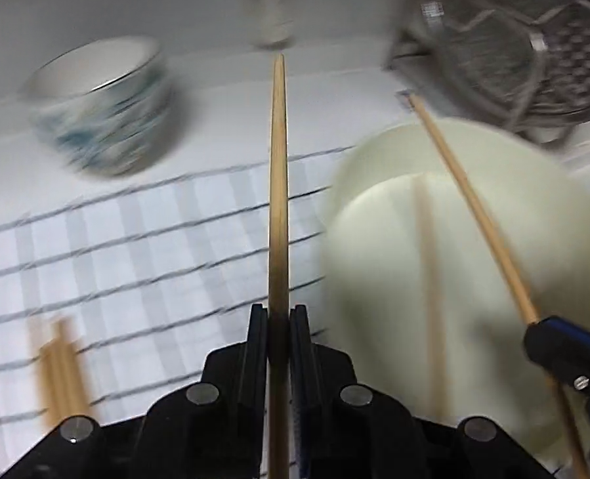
(1) How far is the metal steamer rack at (560, 25) from me, looking through this camera (metres)?
Solution: 0.294
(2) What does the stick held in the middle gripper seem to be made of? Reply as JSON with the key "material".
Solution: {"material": "wood"}
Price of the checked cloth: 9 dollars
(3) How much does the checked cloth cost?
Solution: The checked cloth costs 9 dollars.
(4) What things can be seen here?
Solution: There are wooden sticks, a small patterned cup, a large pale bowl, a checked cloth, a dark metal object and a black gripper.
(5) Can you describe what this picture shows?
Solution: A black gripper holds a thin wooden stick upright over a white surface with a checked cloth, a patterned cup and a large pale bowl.
